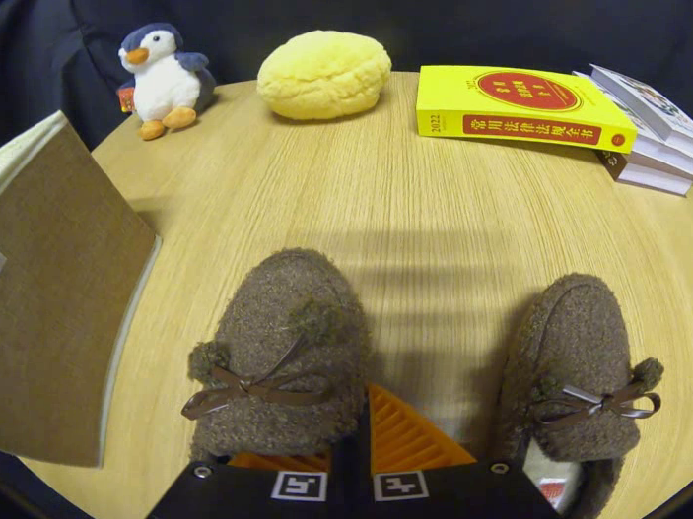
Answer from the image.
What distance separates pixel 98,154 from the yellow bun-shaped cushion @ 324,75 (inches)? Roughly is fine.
18 inches
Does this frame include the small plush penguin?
yes
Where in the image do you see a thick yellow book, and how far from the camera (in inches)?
521,108, 11 inches
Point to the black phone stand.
I don't see any black phone stand in this image.
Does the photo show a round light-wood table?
yes
